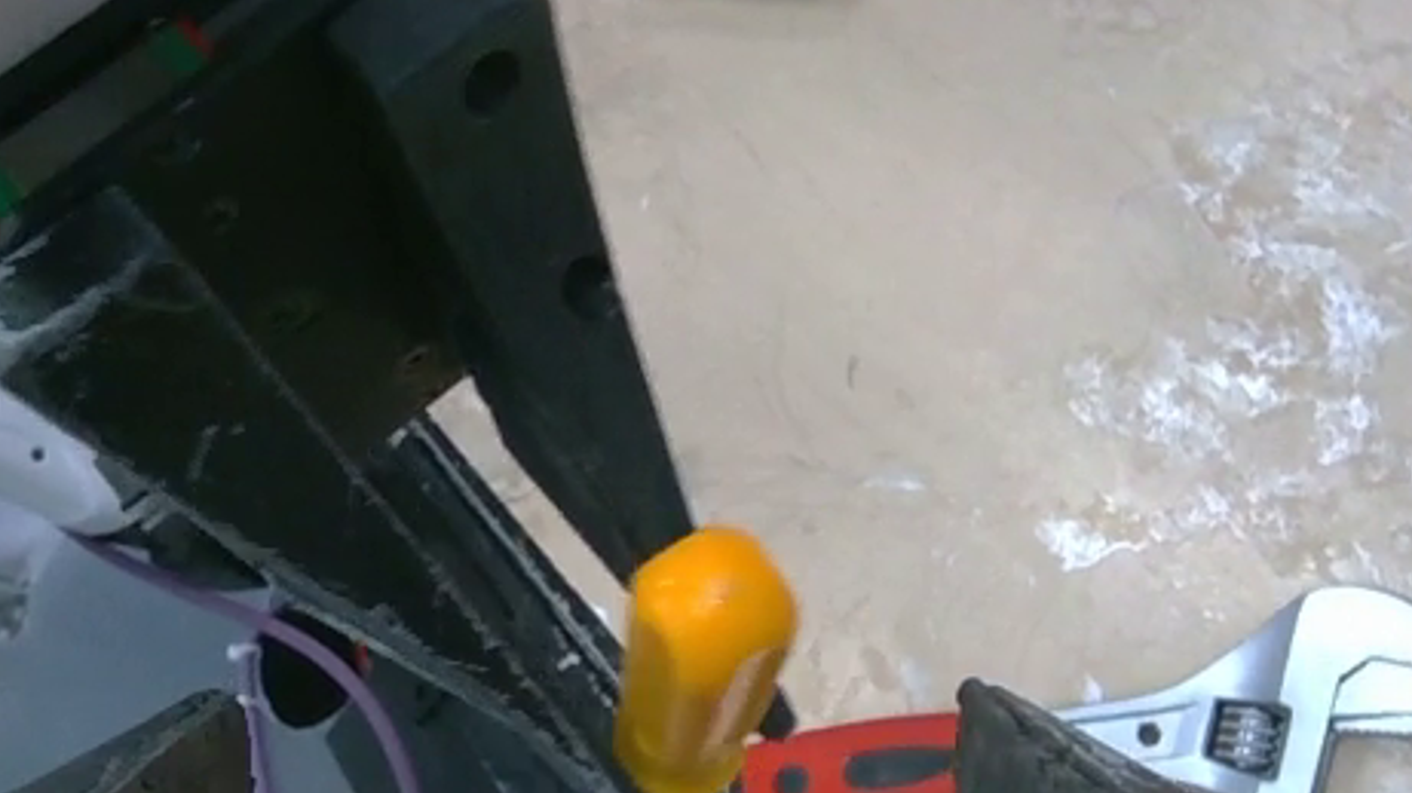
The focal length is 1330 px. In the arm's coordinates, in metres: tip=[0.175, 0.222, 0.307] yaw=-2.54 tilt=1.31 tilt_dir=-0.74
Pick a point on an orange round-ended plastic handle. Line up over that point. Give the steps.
Orange round-ended plastic handle: pixel (709, 638)
Going straight down, the gripper lands at: (634, 726)
Error right in the picture ≈ 0.020 m
Error up in the picture ≈ 0.004 m
Picture right, in the arm's axes = (cos(yaw), sin(yaw)) = (cos(-2.54), sin(-2.54)) = (-0.824, -0.566)
Picture up, in the arm's axes = (-sin(yaw), cos(yaw)) = (0.566, -0.824)
Move = error right × picture right + error up × picture up = 0.020 × (-0.824, -0.566) + 0.004 × (0.566, -0.824) = (-0.014, -0.015) m
Goal = tip + move = (0.175, 0.222) + (-0.014, -0.015) = (0.161, 0.207) m
Distance to move = √((-0.014)² + (-0.015)²) = 0.021 m
Lined up before the move (within 0.02 m)? 0.021 ≥ 0.02, so no
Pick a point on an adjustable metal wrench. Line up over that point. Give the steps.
Adjustable metal wrench: pixel (1349, 668)
Going straight down, the gripper lands at: (634, 726)
Error right in the picture ≈ 0.026 m
Error up in the picture ≈ 0.059 m
Picture right, in the arm's axes = (cos(yaw), sin(yaw)) = (cos(-2.54), sin(-2.54)) = (-0.824, -0.566)
Picture up, in the arm's axes = (-sin(yaw), cos(yaw)) = (0.566, -0.824)
Move = error right × picture right + error up × picture up = 0.026 × (-0.824, -0.566) + 0.059 × (0.566, -0.824) = (0.012, -0.063) m
Goal = tip + move = (0.175, 0.222) + (0.012, -0.063) = (0.187, 0.159) m
Distance to move = √(0.012² + (-0.063)²) = 0.064 m
Lined up before the move (within 0.02 m)? 0.064 ≥ 0.02, so no
